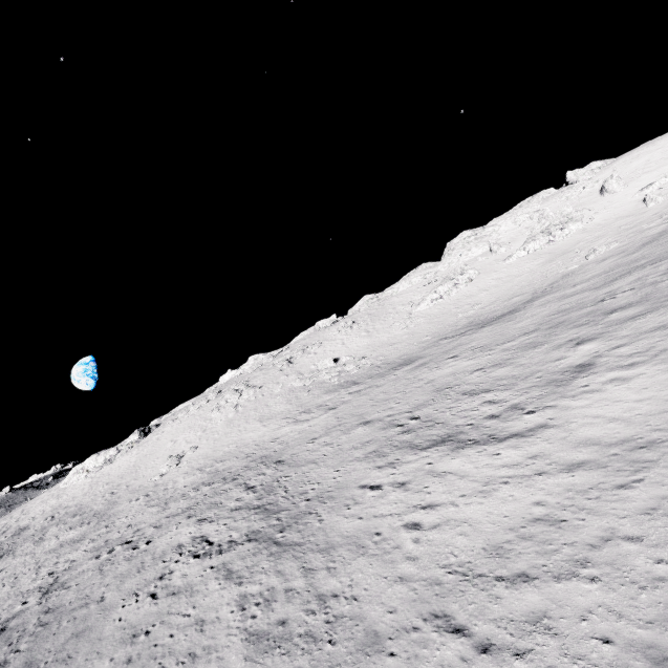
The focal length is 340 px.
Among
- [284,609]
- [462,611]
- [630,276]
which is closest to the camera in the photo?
[462,611]

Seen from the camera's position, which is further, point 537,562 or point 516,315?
point 516,315

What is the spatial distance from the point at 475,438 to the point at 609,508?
6275 millimetres

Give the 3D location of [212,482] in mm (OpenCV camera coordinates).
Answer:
(-9491, 11646, 26082)

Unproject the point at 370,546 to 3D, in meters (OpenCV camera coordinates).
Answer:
(1.26, 7.39, 11.60)

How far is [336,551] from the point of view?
39.6 feet

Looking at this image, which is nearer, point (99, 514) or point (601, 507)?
point (601, 507)

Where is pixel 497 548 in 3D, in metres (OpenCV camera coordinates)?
(4.59, 6.06, 9.42)

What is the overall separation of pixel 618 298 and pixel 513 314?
11.7m

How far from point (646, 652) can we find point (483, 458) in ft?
25.3

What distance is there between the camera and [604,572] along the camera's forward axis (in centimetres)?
755

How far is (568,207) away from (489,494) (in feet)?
198

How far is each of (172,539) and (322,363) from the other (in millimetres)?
29366

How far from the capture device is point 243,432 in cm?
3707

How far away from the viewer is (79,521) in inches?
1292

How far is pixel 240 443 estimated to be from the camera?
113ft

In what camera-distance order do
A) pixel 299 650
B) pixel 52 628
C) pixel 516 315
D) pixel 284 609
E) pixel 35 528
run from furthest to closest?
pixel 35 528
pixel 516 315
pixel 52 628
pixel 284 609
pixel 299 650

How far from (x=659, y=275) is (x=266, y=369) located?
46.4 metres

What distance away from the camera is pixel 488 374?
69.1ft

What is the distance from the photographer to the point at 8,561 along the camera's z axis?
1161 inches

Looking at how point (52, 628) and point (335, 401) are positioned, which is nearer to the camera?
point (52, 628)

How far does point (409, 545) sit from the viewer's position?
35.9 ft

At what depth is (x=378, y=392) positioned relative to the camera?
28.7 meters
